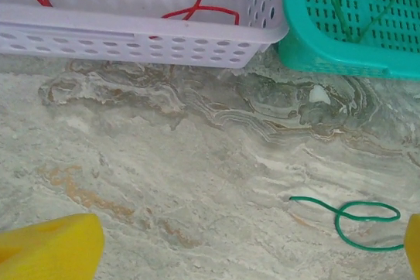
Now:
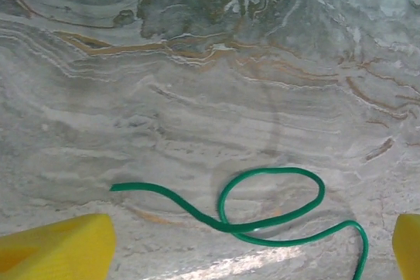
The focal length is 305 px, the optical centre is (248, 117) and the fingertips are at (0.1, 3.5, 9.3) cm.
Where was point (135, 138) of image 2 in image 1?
[295, 176]
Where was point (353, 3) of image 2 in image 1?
[409, 109]
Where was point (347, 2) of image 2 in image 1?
[406, 108]
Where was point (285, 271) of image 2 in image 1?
[374, 271]
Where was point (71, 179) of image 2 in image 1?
[265, 193]
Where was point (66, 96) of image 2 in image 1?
[265, 151]
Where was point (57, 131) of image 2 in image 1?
[261, 168]
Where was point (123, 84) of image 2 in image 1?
[290, 147]
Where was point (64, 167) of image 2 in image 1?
[262, 187]
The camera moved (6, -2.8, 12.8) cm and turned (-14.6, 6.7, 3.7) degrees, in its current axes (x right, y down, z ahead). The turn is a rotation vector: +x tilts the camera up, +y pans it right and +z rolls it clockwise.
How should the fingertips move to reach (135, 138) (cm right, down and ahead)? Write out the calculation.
In image 1: (295, 176)
Lens distortion: small
Corrected for the turn = (295, 176) rotated by (14.6, -6.7, -3.7) degrees = (259, 95)
Parallax in x = 259 - 135 = 124 px
Pixels from centre = 259 - 248 = 11 px
Depth = (focal length × move right - pixels from centre × move ahead) / parallax = (305 × 6 - 11 × 12.8) / 124 = (1830 - 140.8) / 124 = 1689.2 / 124 = 13.6 cm
Right of the camera = (x - centre x) × depth / focal length = (135 - 248) × 13.6 / 305 = -5.0 cm
Down from the camera = (y - centre y) × depth / focal length = (138 - 117) × 13.6 / 305 = 0.9 cm
From the fingertips = (right, down, depth) - fingertips = (-5.0, 0.9, 13.6) - (0.1, 3.5, 9.3) = (-5.1, -2.6, 4.3) cm
Between the fingers? no
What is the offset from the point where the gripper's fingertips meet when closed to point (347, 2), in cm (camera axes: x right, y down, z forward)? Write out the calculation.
In image 1: (406, 108)
Lens distortion: small, but the parallax is too slight for a reliable depth
Depth ≈ 17.9 cm
Right of the camera = (x - centre x) × depth / focal length = (347 - 248) × 17.9 / 305 = 5.8 cm
Down from the camera = (y - centre y) × depth / focal length = (2 - 117) × 17.9 / 305 = -6.7 cm
From the fingertips = (right, down, depth) - fingertips = (5.8, -6.7, 17.9) - (0.1, 3.5, 9.3) = (5.7, -10.2, 8.6) cm
Between the fingers? no
